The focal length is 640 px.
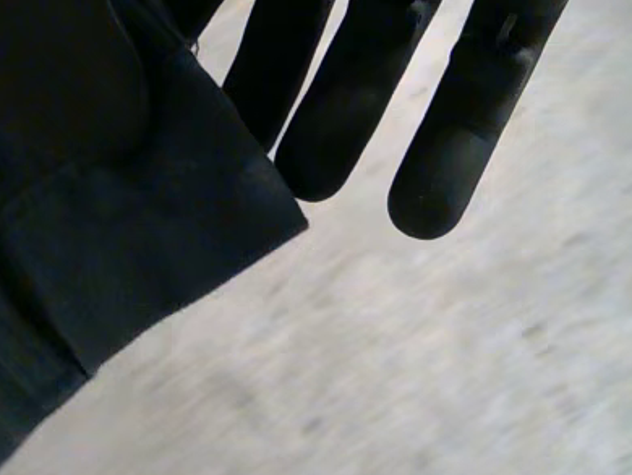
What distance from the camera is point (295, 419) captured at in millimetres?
555

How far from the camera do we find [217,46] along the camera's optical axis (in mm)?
668

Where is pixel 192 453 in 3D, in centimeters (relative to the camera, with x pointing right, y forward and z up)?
(-10.0, 51.2, -17.4)

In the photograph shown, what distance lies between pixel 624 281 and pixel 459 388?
260 millimetres

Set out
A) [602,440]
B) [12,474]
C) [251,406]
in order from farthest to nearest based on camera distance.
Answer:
1. [602,440]
2. [251,406]
3. [12,474]

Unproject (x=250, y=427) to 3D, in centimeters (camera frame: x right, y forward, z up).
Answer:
(-5.6, 53.8, -15.9)

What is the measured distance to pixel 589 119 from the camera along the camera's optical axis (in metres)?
0.827

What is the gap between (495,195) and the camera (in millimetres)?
729

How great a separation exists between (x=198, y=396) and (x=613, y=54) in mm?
714

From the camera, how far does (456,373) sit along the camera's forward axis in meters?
0.633

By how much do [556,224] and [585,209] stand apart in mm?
50

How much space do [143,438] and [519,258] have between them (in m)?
0.432

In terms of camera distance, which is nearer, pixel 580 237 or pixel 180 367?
pixel 180 367

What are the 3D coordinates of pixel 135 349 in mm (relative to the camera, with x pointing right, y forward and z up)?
(-151, 521, -93)

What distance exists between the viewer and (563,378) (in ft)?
2.224

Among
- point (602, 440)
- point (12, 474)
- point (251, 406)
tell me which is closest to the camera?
point (12, 474)

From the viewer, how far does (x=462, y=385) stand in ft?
2.070

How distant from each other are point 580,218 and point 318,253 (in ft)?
1.088

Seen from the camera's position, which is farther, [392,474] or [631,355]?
[631,355]

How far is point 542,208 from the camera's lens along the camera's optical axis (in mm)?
748

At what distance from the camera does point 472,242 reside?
69.5cm

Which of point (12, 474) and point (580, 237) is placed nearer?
point (12, 474)

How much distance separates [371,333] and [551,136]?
0.356 metres
